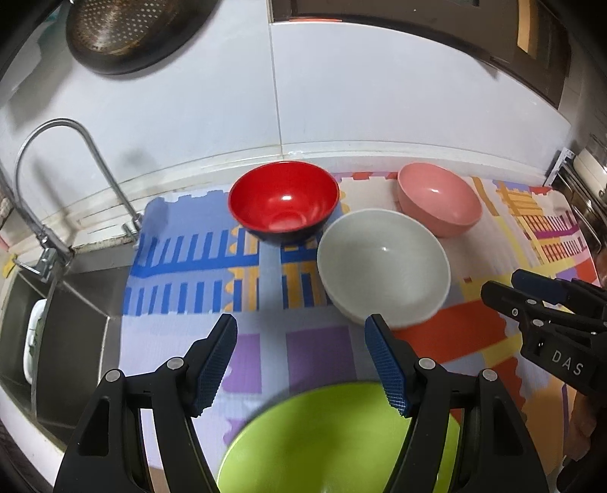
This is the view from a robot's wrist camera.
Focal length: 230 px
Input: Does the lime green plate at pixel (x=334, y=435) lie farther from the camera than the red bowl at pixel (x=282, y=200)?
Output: no
